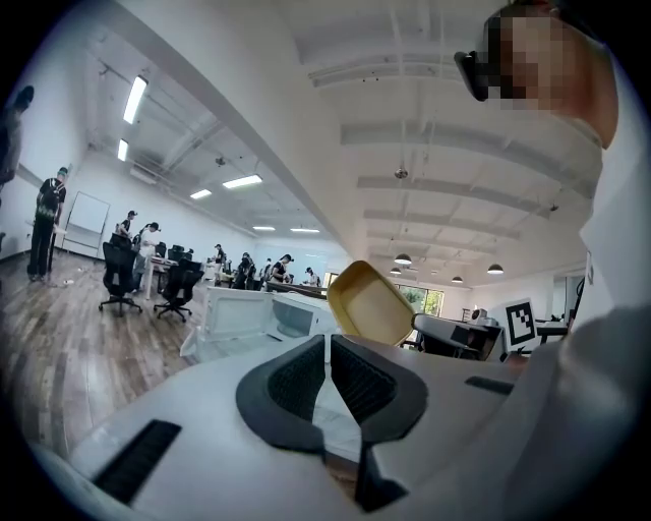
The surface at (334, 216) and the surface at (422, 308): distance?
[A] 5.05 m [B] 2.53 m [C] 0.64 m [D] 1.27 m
A
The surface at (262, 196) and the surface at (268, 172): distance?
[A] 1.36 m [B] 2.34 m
A
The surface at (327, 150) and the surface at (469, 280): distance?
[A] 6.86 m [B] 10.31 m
A
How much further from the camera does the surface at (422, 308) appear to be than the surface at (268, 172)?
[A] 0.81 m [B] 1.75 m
B
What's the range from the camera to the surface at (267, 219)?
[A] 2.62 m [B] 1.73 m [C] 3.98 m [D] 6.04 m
D
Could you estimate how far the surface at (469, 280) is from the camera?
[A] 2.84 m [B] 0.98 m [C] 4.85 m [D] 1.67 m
C
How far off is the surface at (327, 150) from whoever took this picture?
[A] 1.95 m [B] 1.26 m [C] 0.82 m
A
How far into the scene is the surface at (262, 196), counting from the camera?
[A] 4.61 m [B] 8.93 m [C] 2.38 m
A
